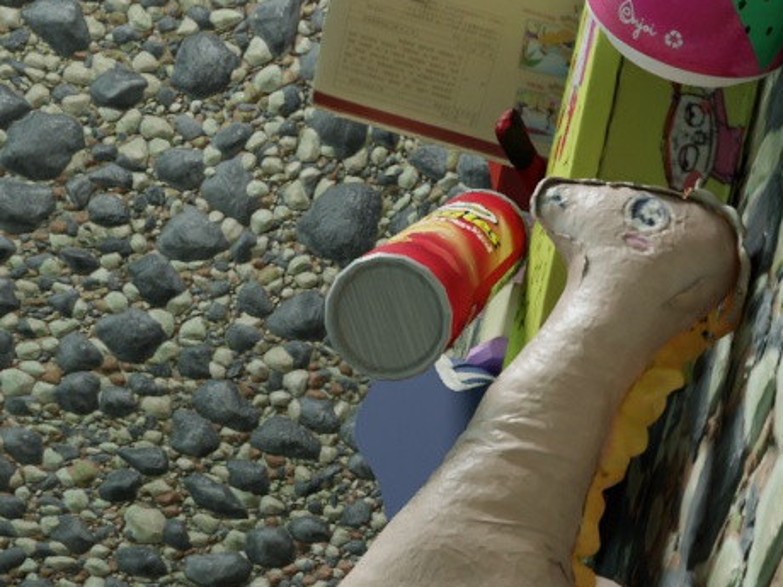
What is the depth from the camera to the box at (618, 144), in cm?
73.2
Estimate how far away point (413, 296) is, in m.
0.672
